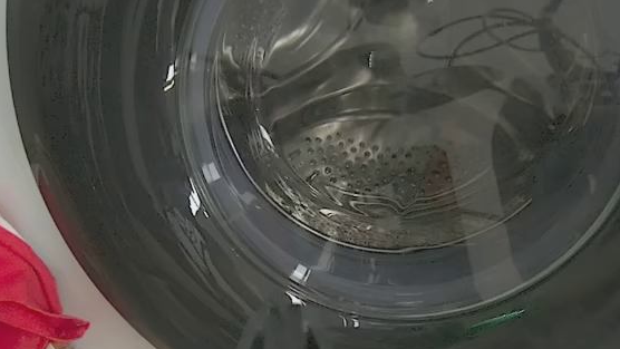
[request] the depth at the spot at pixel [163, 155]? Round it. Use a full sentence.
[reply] The spot at pixel [163, 155] has a depth from the camera of 0.35 m.
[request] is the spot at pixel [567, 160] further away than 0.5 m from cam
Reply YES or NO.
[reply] NO
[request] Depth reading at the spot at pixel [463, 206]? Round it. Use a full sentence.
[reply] The spot at pixel [463, 206] appears at a camera distance of 0.38 m.
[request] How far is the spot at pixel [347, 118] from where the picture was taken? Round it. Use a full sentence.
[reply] The z-distance from the camera to the spot at pixel [347, 118] is 0.38 m.
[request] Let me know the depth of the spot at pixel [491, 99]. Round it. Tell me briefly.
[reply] The spot at pixel [491, 99] sits 0.35 m from the camera.
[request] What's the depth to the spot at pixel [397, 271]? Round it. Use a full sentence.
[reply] Relative to the camera, the spot at pixel [397, 271] sits at a depth of 0.40 m.
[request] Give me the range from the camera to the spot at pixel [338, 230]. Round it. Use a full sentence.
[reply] The camera depth at the spot at pixel [338, 230] is 0.40 m.
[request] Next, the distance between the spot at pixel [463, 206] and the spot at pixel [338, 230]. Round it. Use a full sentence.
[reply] Measured in 3D, the distance from the spot at pixel [463, 206] to the spot at pixel [338, 230] is 0.09 m.
